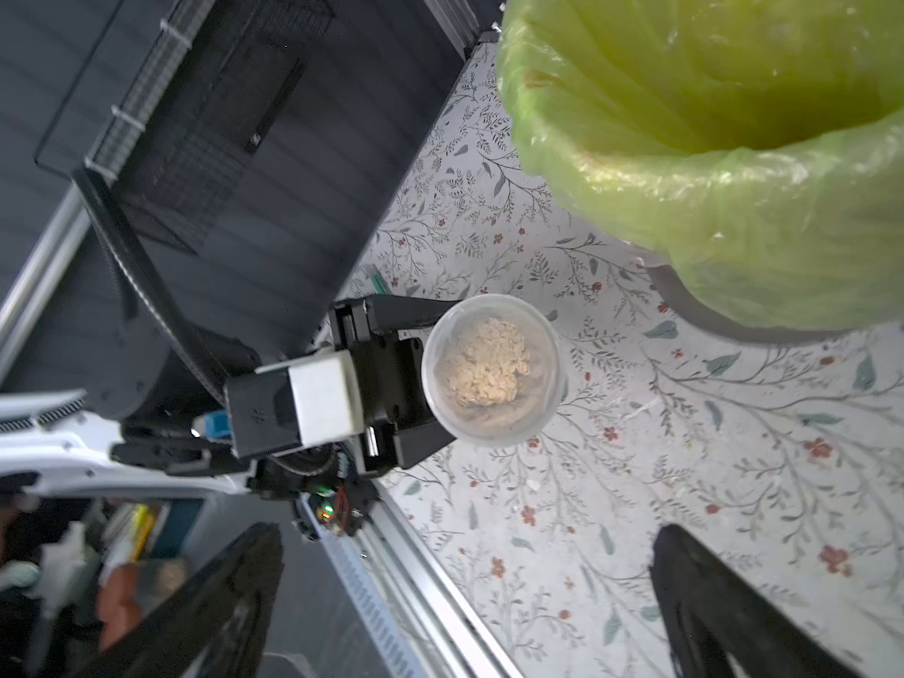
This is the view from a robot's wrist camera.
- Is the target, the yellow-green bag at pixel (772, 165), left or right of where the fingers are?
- right
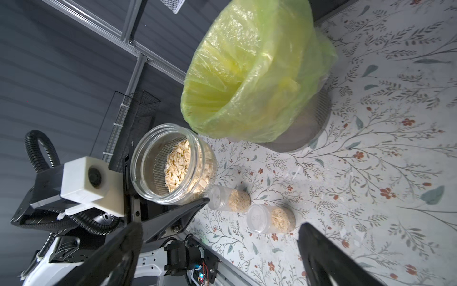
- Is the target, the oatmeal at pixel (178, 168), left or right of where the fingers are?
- left
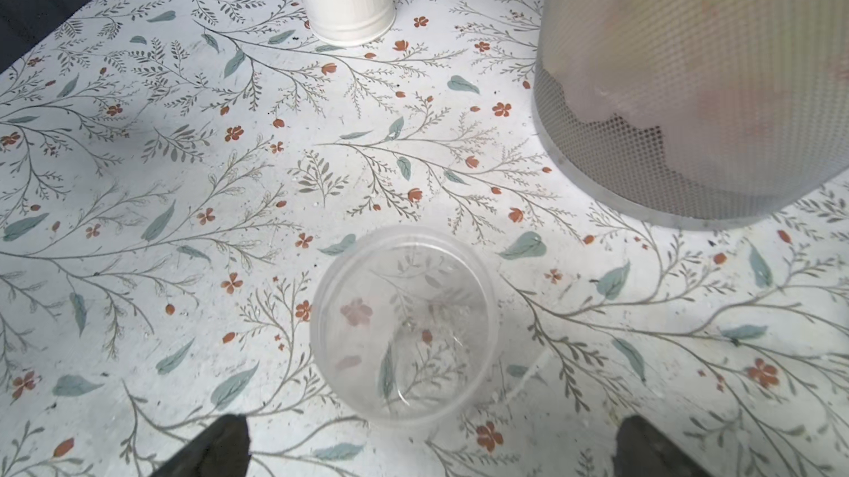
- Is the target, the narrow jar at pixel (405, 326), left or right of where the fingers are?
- left
